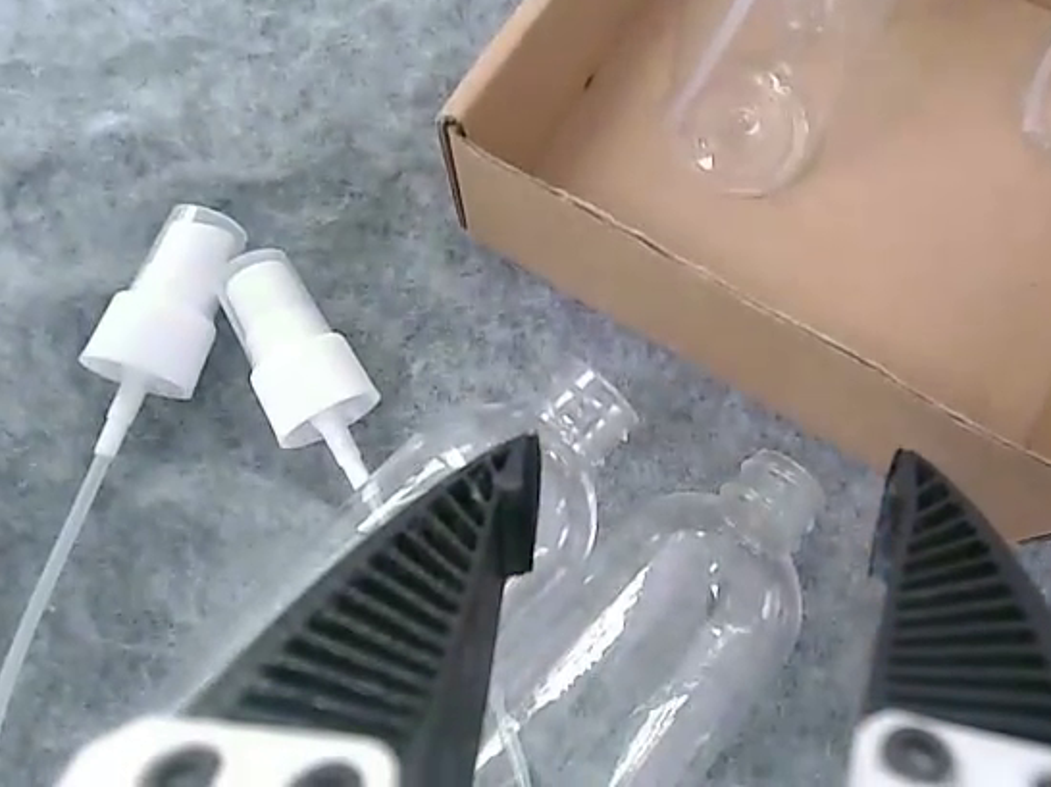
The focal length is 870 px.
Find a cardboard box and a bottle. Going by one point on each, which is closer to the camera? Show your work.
Cardboard box: pixel (932, 297), depth: about 22.2 cm
Bottle: pixel (634, 672), depth: about 18.3 cm
Depths: 18.3 < 22.2
Closer to the camera: bottle
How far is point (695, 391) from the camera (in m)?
0.208
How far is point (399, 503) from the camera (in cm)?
19.3
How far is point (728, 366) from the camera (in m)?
0.194
